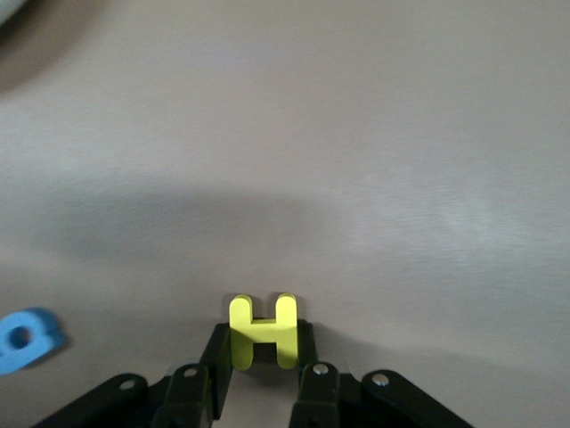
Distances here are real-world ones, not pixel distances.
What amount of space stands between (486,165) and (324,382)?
122 mm

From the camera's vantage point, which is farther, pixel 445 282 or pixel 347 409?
pixel 445 282

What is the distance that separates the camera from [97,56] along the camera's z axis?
6.48 inches

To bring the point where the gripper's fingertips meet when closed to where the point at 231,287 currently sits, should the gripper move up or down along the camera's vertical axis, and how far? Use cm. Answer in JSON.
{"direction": "up", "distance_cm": 2.6}

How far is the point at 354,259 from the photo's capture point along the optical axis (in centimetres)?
16.0

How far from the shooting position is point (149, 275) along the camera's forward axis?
162 mm

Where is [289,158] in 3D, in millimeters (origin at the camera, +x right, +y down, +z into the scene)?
(1, -27, 161)

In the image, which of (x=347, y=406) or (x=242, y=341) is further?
(x=242, y=341)

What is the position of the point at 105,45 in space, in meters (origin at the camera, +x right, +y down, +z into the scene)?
(-0.087, -0.082, 0.165)

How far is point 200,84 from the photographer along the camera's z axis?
0.16 meters

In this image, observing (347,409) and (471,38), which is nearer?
(347,409)

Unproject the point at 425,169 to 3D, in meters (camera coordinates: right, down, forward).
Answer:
(0.064, -0.021, 0.160)

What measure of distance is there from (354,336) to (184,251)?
0.09m

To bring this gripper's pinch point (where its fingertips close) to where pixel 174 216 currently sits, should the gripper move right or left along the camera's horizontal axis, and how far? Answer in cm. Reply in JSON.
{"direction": "left", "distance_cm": 4.2}

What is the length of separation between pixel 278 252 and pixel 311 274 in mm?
18

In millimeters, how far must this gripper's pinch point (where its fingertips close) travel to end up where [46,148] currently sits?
139

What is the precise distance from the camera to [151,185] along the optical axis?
0.16m

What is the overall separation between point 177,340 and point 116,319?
0.03 m

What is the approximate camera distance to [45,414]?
0.532ft

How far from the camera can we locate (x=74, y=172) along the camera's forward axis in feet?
0.54

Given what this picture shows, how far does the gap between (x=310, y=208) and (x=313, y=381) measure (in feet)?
0.25

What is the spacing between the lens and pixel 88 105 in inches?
6.47

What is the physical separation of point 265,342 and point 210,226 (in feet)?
0.20

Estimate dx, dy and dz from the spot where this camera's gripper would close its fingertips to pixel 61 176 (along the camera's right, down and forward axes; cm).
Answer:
(-9.7, -7.8, 0.0)

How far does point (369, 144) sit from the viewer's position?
0.527 feet
